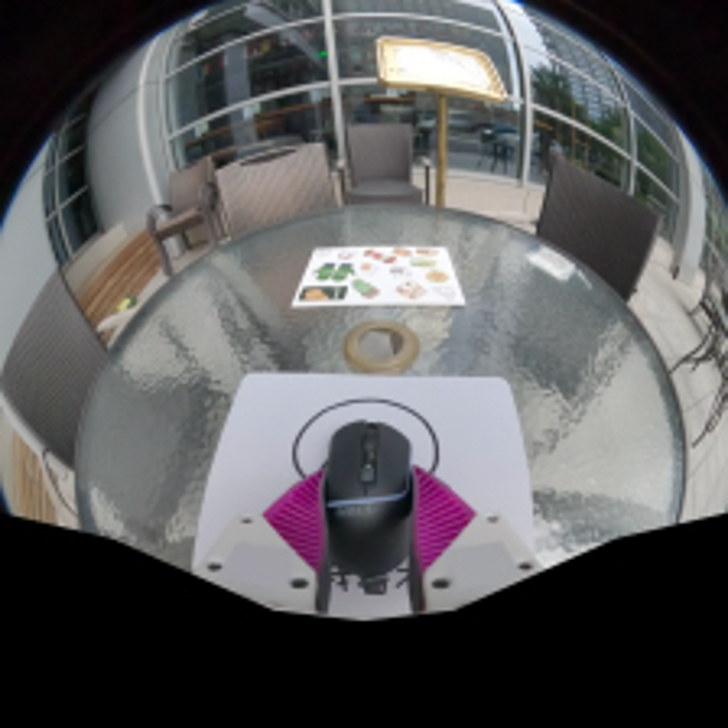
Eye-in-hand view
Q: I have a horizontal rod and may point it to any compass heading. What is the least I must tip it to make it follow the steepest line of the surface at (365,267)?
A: approximately 0°
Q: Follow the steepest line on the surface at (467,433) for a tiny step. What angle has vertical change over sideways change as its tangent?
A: approximately 1°
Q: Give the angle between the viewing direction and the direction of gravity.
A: approximately 40°
